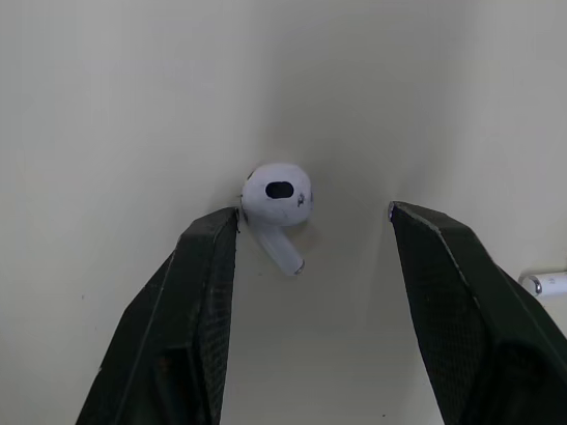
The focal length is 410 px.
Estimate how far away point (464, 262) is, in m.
0.069
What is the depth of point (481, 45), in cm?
9.6
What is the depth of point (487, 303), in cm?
6.2
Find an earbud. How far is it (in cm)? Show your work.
Location: (278, 192)
Edge pixels: (272, 259), (280, 164)
Size in the image = √((280 - 272)² + (259 - 164)²) = 95 px
Actual size ≈ 2.5 cm
Distance from the camera = focal length · actual size / size in the image = 410 · 2.5 / 95 = 10.8 cm
